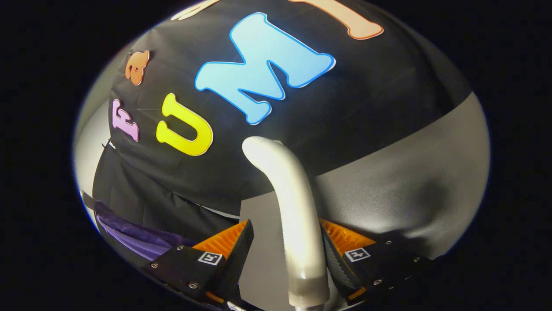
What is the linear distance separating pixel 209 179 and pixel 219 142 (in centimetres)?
29.7

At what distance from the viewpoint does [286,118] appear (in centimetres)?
45.3

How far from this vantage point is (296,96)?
38.5 centimetres

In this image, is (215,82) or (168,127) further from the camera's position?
(168,127)

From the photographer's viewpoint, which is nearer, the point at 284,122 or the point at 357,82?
the point at 357,82

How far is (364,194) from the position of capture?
13.3 cm

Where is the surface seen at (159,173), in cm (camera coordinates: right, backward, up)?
(-78.1, -71.5, -12.3)

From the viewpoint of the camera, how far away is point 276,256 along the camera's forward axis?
0.169 metres

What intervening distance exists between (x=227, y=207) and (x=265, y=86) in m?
0.832

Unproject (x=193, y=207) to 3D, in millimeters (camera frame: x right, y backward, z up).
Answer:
(-633, -893, -442)

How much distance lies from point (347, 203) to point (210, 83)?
0.492 m

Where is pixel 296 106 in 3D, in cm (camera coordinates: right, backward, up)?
(6.0, -41.2, 17.3)

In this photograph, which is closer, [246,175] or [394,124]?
[394,124]

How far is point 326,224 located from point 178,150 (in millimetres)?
739

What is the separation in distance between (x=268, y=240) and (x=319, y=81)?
0.440m

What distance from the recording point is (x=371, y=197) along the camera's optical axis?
123 mm

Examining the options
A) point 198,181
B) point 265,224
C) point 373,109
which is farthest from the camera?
point 198,181

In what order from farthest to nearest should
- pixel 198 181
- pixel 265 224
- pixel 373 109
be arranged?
1. pixel 198 181
2. pixel 373 109
3. pixel 265 224

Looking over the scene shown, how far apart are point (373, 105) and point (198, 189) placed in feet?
3.250

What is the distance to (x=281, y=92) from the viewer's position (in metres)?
0.380

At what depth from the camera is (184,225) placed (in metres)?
0.801

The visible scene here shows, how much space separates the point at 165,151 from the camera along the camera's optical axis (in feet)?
2.007

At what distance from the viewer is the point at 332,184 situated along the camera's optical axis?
0.172m
